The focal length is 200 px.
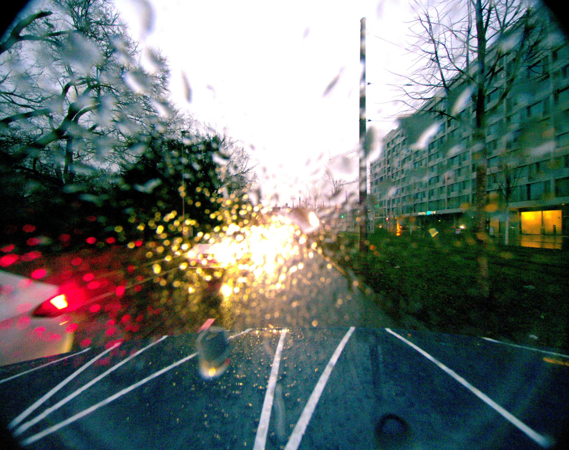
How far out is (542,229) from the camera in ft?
94.4

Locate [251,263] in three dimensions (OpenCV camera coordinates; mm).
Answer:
(-1589, 1674, 9168)

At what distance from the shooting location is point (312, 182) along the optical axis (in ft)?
77.2

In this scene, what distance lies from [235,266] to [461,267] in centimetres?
812

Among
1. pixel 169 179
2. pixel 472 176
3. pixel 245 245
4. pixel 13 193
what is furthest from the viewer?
pixel 472 176

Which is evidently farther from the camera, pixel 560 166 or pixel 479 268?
pixel 560 166

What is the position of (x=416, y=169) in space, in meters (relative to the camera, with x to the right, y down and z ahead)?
(35.47, -15.54, 54.26)

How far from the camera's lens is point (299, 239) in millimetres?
22654

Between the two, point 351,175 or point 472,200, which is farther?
point 472,200

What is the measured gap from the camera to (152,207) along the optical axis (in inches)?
480

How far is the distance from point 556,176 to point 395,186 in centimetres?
3926

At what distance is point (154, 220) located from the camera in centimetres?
1320

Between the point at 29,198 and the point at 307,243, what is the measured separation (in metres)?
21.7

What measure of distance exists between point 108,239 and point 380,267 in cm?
1233

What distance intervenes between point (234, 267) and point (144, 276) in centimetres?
611

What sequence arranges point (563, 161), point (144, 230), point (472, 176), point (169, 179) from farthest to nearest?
point (472, 176) → point (563, 161) → point (169, 179) → point (144, 230)

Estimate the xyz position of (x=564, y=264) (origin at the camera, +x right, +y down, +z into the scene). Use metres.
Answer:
(10.39, 1.38, 7.45)

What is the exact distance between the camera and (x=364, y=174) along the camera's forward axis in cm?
819

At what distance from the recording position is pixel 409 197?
23.7 meters

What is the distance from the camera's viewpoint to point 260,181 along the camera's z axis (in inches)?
1303

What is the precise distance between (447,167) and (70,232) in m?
57.9

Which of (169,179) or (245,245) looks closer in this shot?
(245,245)

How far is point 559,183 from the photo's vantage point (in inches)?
1027
